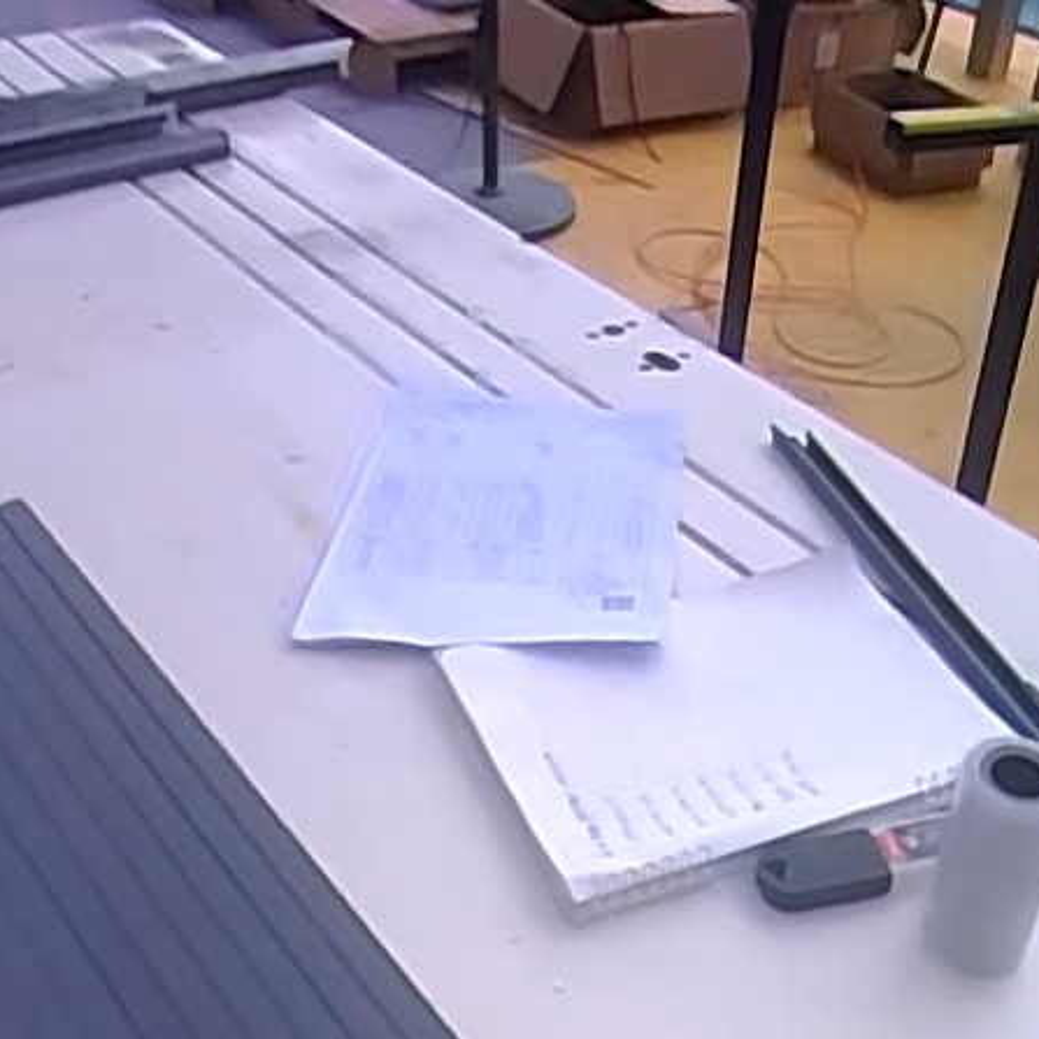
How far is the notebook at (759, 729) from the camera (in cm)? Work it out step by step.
Endpoints: (505, 790), (949, 665)
Actual size ≈ 24.4 cm
Size in pixels = √((949 - 505)² + (790 - 665)²) = 461 px
Focal length ≈ 1440 px
Distance from the camera = focal length · actual size / size in pixels = 1440 · 24.4 / 461 = 76.2 cm
